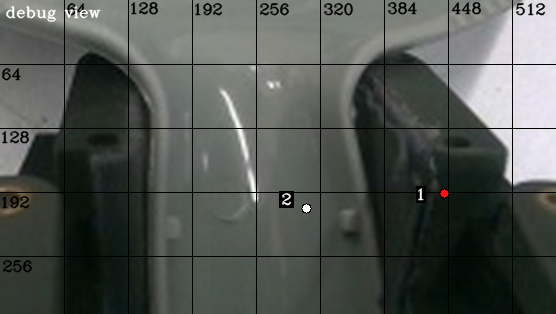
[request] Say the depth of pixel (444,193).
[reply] The camera depth at pixel (444,193) is 0.080 m.
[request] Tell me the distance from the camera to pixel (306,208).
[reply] Relative to the camera, pixel (306,208) sits at a depth of 0.091 m.
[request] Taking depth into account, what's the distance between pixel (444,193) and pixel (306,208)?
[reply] Pixel (444,193) and pixel (306,208) are 0.019 m apart.
